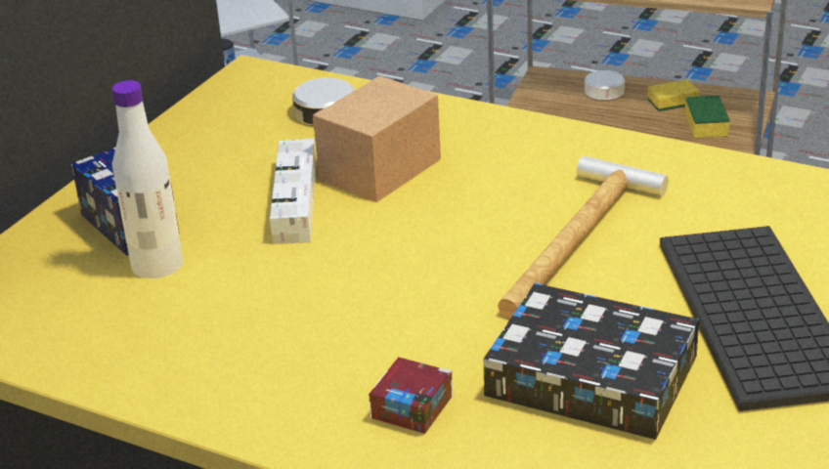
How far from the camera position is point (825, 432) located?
138.9 cm

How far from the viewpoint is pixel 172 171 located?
1871 mm

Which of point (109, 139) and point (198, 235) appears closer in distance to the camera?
point (198, 235)

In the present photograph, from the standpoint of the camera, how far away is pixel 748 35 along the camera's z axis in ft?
13.409

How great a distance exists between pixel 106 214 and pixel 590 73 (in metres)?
1.632

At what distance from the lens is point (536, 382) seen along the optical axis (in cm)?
141.9

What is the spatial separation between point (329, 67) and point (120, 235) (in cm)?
239.4

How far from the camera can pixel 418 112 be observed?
1.792 meters

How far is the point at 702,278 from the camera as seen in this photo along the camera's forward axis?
1.583m

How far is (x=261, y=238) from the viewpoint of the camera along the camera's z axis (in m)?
1.726

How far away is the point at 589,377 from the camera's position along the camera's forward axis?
139.8 centimetres

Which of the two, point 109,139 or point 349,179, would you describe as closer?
point 349,179

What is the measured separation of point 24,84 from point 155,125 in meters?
0.222

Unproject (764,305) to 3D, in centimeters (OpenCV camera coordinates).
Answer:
(37.1, 7.5, 153.7)

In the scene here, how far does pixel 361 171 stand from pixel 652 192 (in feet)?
1.164

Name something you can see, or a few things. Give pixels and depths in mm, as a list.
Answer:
- box [293, 191]: 1741 mm
- can [318, 97]: 1950 mm

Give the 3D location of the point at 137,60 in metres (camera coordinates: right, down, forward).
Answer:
(-0.382, -0.240, 1.998)
